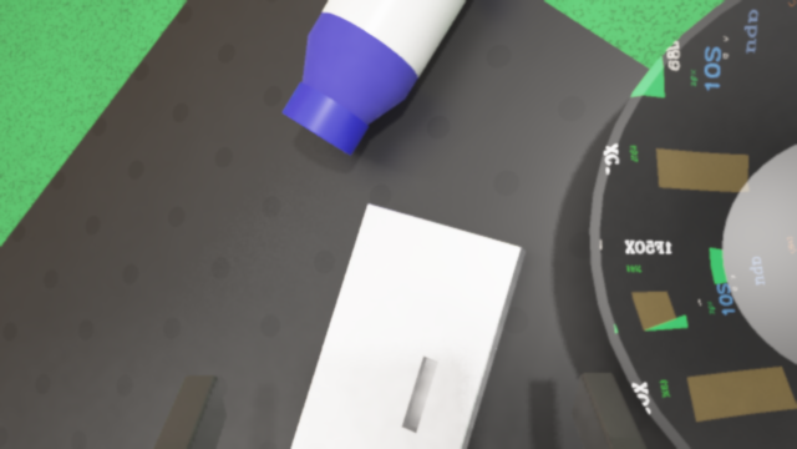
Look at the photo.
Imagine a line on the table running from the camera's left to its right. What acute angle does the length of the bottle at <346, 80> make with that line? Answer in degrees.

56

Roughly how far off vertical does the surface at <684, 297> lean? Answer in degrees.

44

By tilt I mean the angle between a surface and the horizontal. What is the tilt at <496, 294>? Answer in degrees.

0

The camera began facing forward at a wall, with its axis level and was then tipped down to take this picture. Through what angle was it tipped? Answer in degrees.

69

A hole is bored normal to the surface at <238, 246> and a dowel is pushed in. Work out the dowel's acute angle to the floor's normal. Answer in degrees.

0

